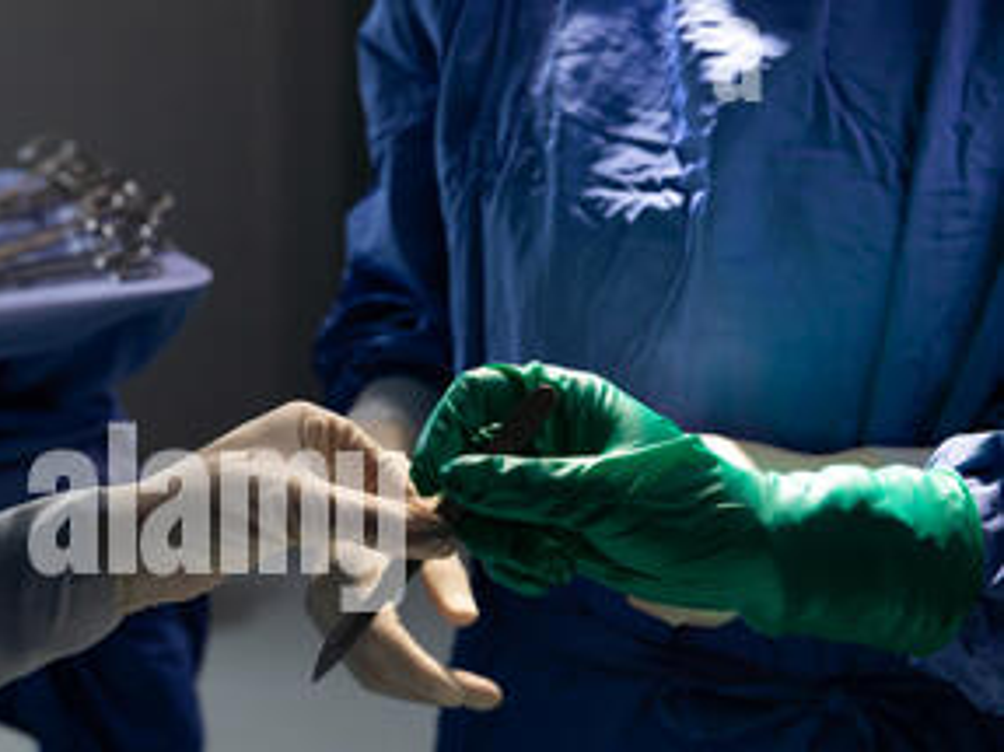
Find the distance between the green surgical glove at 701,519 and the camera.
Roughly 1058 mm from the viewpoint.
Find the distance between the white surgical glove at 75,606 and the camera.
Roughly 1091 mm from the viewpoint.
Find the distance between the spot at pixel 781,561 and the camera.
Roughly 1054 mm from the viewpoint.
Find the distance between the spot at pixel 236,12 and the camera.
Roughly 1144 mm from the viewpoint.
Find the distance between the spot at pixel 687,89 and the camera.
Roughly 1175 mm from the viewpoint.
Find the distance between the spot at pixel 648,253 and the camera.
Roughly 1180 mm from the viewpoint.
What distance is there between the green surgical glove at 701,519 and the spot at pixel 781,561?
Straight line: 36 mm.
